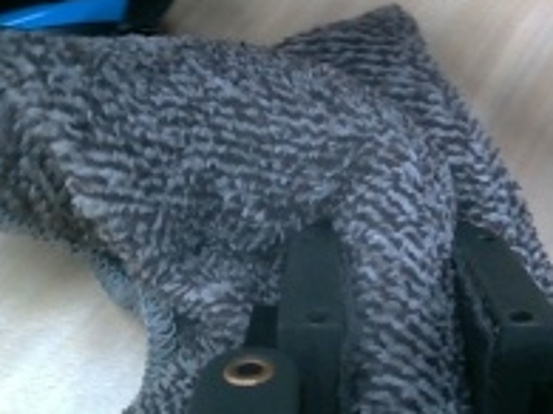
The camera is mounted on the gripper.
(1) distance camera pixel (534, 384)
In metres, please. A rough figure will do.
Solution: 0.07 metres or so.
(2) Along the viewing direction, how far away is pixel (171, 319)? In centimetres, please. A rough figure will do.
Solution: About 9 centimetres.
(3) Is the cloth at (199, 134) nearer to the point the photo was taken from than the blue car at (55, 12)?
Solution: yes
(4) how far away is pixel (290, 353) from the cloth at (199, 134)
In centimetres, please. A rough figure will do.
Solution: Just about 3 centimetres.
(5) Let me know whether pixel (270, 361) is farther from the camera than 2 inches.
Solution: yes
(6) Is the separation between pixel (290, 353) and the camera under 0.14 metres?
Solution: yes
